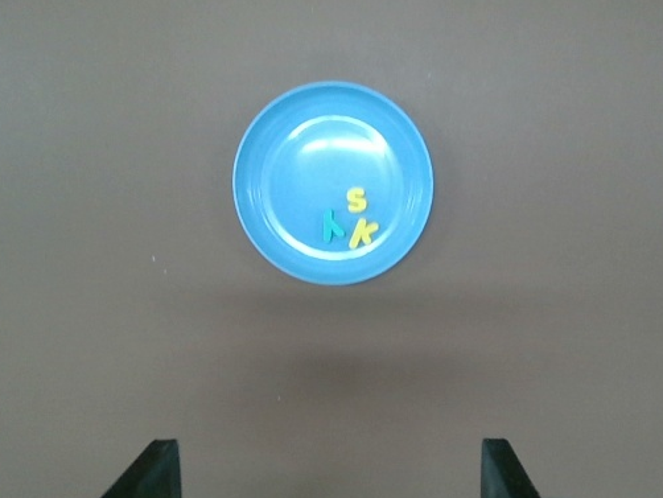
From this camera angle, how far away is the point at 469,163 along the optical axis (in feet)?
1.684

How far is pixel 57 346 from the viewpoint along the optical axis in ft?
1.896

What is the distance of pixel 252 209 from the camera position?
1.714ft

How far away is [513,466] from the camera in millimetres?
126

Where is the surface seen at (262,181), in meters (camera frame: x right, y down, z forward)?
(-0.069, -0.068, 0.523)

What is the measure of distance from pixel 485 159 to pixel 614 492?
398 millimetres

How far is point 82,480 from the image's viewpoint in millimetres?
597

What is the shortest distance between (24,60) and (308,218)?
33.0 centimetres

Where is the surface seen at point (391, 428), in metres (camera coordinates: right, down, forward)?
(0.066, 0.198, 0.557)

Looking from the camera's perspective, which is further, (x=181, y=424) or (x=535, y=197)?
(x=181, y=424)

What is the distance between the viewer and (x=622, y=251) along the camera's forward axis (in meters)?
0.511

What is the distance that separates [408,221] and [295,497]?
33.8 centimetres

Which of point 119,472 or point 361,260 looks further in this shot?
point 119,472

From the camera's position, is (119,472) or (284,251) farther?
(119,472)

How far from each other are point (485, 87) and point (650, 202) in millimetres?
207

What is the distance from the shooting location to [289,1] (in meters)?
0.509

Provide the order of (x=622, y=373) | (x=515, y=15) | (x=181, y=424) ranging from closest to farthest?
(x=515, y=15), (x=622, y=373), (x=181, y=424)

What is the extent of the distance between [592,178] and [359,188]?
0.237m

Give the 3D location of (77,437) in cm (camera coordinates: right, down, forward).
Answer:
(-28.7, 21.4, 59.0)

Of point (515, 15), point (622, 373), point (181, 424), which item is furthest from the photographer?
point (181, 424)

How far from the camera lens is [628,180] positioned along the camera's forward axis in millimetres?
501

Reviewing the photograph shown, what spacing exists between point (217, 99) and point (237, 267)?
173 mm

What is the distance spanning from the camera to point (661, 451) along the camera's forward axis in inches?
21.02
